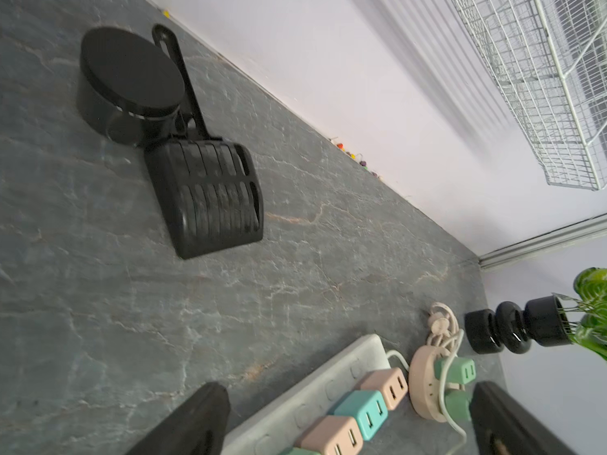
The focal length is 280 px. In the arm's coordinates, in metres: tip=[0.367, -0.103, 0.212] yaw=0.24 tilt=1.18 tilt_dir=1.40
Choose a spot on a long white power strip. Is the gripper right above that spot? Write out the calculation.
Long white power strip: at (272, 430)
Where the gripper would land: (171, 410)
Offset right in the picture ≈ 0.076 m
Offset up in the picture ≈ -0.014 m
Picture right, in the arm's axes = (cos(yaw), sin(yaw)) = (cos(0.24), sin(0.24)) = (0.971, 0.238)
Picture up, in the arm's axes = (-sin(yaw), cos(yaw)) = (-0.238, 0.971)
Move = offset right · picture right + offset up · picture up = 0.076 · (0.971, 0.238) + (-0.014) · (-0.238, 0.971) = (0.077, 0.004) m
New position = tip + move = (0.367, -0.103) + (0.077, 0.004) = (0.444, -0.099) m
Length of the move = √(0.077² + 0.004²) = 0.077 m
Lined up (within 0.02 m)? 0.077 ≥ 0.02, so no
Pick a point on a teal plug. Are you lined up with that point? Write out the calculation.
Teal plug: at (364, 405)
Where the gripper would land: (171, 410)
Offset right in the picture ≈ 0.141 m
Offset up in the picture ≈ 0.004 m
Picture right, in the arm's axes = (cos(yaw), sin(yaw)) = (cos(0.24), sin(0.24)) = (0.971, 0.238)
Picture up, in the arm's axes = (-sin(yaw), cos(yaw)) = (-0.238, 0.971)
Move = offset right · picture right + offset up · picture up = 0.141 · (0.971, 0.238) + 0.004 · (-0.238, 0.971) = (0.136, 0.037) m
New position = tip + move = (0.367, -0.103) + (0.136, 0.037) = (0.503, -0.066) m
Length of the move = √(0.136² + 0.037²) = 0.141 m
Lined up (within 0.02 m)? 0.141 ≥ 0.02, so no
